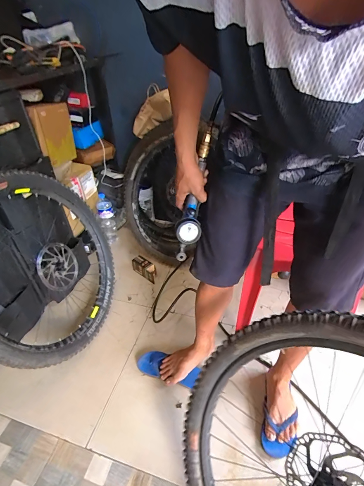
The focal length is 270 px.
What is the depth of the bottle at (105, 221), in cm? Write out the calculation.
Opposite edges: (99, 193), (114, 242)
Physical span ≈ 29.9 cm
Span in pixels = √((114 - 99)² + (242 - 193)²) = 51 px
Distance from the camera = focal length · physical span / span in pixels = 270 · 29.9 / 51 = 158.3 cm
